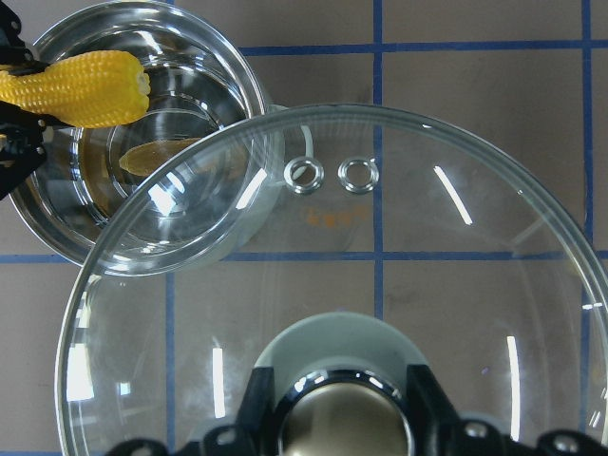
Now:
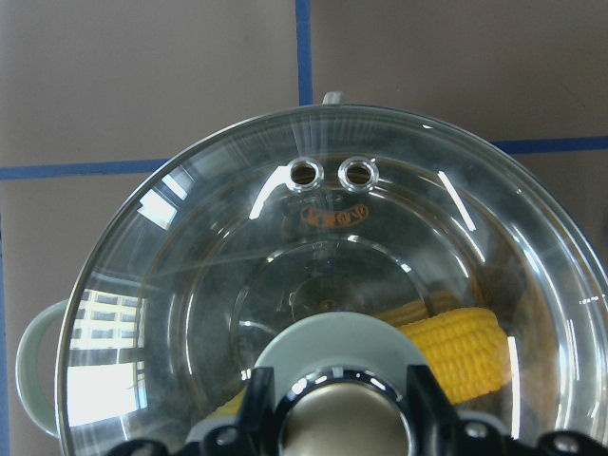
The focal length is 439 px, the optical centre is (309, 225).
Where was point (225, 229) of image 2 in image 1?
hidden
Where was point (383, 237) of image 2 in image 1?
[197, 93]
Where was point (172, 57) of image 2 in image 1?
out of view
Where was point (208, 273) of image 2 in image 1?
hidden
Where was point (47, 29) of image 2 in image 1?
out of view
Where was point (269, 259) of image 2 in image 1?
hidden
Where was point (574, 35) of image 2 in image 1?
out of view
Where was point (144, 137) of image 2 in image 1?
hidden
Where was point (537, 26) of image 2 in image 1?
out of view
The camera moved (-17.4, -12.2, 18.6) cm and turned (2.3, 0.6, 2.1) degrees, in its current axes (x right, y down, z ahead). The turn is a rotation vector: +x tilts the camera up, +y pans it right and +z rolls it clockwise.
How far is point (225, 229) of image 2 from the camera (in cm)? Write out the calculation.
In image 1: hidden, so can't triangulate
Depth by eye ≈ 25.1 cm
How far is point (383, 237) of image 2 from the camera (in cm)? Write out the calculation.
In image 1: (197, 93)
Lens distortion: small
Corrected for the turn = (197, 93) rotated by (-2.3, -0.6, -2.1) degrees = (189, 116)
Parallax in x = 189 - 383 = -194 px
Pixels from centre = 189 - 309 = -120 px
Depth = (focal length · move right - pixels from centre · move ahead) / parallax = (439 · (-17.4) - (-120) · 18.6) / (-194) = (-7638.6 - (-2232)) / (-194) = -5406.6 / (-194) = 27.9 cm
